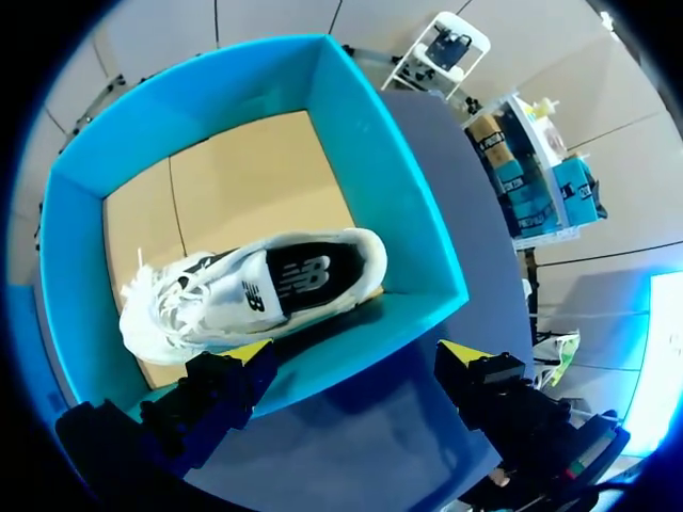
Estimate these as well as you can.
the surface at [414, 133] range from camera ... 33.7 cm
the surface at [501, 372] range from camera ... 6.3 cm
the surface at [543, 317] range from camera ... 127.8 cm
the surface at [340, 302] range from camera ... 16.6 cm
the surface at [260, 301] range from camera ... 13.8 cm
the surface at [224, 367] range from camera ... 6.7 cm
